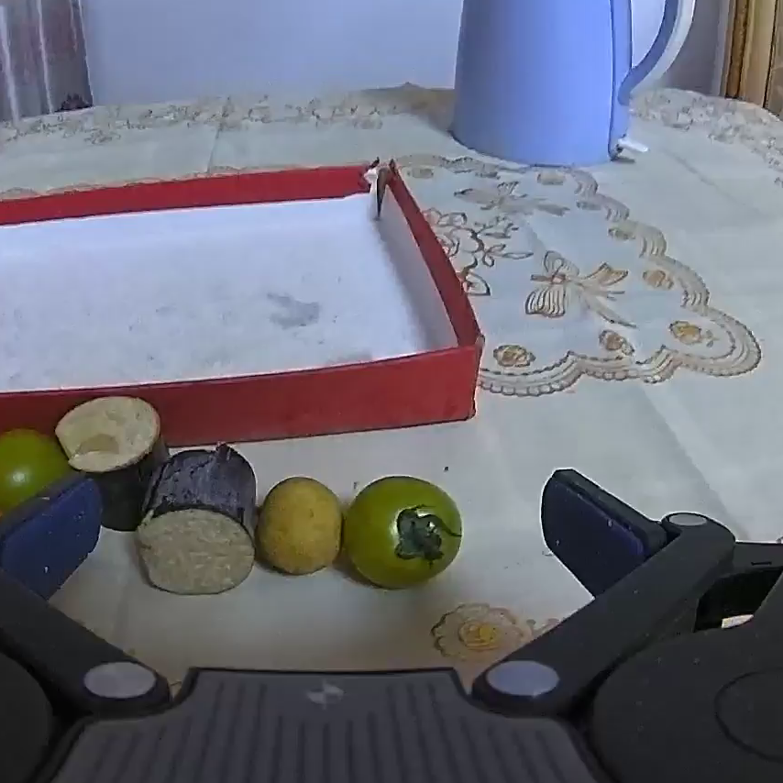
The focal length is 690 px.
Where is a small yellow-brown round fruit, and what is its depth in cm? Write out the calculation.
Position in the image: (300, 521)
Opposite edges: (257, 525), (342, 525)
Apparent size = 342 - 257 = 85 px
True size: about 2.5 cm
Depth = focal length * true size / apparent size = 690 * 2.5 / 85 = 20.3 cm
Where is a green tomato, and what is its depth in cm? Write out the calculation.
Position in the image: (402, 525)
Opposite edges: (343, 532), (461, 532)
Apparent size = 461 - 343 = 118 px
True size: about 3.3 cm
Depth = focal length * true size / apparent size = 690 * 3.3 / 118 = 19.3 cm
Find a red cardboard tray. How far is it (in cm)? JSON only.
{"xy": [264, 305], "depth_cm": 33.1}
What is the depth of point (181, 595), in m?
0.190
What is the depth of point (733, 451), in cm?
23.1
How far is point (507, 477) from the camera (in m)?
0.232
